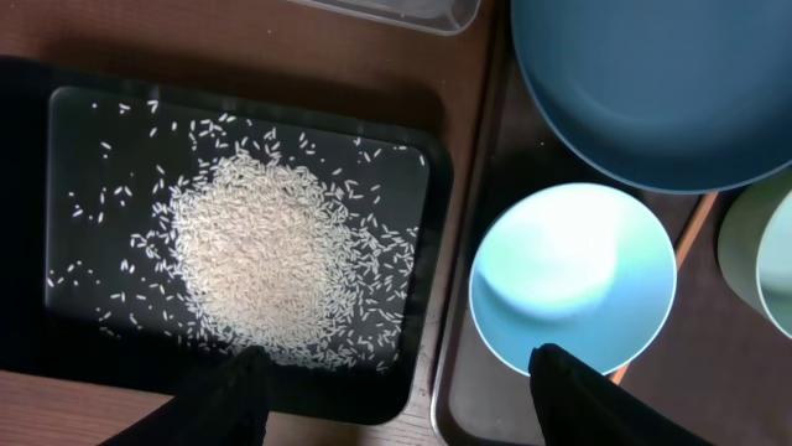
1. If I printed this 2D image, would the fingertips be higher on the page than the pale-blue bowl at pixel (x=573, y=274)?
No.
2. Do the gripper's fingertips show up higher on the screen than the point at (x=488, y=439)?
Yes.
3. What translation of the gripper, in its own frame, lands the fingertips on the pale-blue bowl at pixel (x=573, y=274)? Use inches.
Right by 4.7 inches, then down by 3.1 inches, then forward by 6.3 inches.
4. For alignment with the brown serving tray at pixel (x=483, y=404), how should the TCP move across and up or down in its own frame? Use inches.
Right by 2.4 inches, then down by 6.9 inches.
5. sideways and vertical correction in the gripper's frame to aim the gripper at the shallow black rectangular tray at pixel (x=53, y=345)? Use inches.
Left by 9.3 inches, then down by 4.8 inches.
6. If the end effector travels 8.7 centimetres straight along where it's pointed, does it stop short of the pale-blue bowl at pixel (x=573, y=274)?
Yes.
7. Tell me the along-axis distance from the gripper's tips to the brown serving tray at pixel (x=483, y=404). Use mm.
135 millimetres.
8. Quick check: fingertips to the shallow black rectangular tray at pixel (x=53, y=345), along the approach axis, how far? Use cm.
13.6 centimetres.
